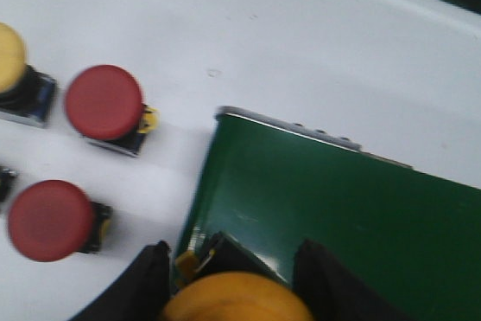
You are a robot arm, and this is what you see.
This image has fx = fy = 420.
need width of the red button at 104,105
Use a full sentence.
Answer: In reality, the red button at 104,105 is 3.7 cm wide.
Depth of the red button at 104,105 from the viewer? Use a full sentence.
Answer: Looking through the camera, the red button at 104,105 is about 20.9 cm away.
